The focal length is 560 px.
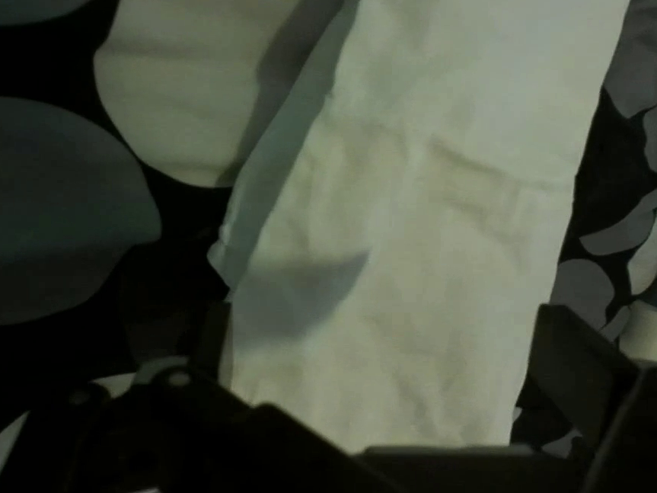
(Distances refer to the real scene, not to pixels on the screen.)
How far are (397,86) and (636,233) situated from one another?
34.4 cm

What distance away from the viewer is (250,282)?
197 mm

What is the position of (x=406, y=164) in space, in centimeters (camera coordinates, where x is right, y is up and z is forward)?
(2.7, 2.9, 19.9)

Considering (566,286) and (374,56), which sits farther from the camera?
(566,286)

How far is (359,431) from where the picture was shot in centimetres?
26.4

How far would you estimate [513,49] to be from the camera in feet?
0.702

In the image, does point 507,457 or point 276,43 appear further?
point 276,43

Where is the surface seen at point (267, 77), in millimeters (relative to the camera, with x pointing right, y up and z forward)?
(-23, 64, 211)

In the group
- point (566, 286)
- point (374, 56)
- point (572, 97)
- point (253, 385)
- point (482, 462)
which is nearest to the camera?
point (482, 462)

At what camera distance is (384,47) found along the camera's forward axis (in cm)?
18.5

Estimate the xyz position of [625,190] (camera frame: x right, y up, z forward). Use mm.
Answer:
(207, 39, 416)

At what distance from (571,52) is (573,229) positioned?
0.188m

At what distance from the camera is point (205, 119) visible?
202 millimetres

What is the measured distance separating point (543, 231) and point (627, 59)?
0.173 meters

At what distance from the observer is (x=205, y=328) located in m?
0.136

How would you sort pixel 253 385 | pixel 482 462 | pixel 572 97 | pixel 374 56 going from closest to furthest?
pixel 482 462
pixel 374 56
pixel 253 385
pixel 572 97

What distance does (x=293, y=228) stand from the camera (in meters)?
0.193

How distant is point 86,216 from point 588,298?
0.401 meters

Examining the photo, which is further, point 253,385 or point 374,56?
point 253,385

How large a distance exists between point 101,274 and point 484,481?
0.500 feet

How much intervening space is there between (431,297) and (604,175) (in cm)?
21.4

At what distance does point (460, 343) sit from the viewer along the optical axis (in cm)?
25.8

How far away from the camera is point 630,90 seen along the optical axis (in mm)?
380
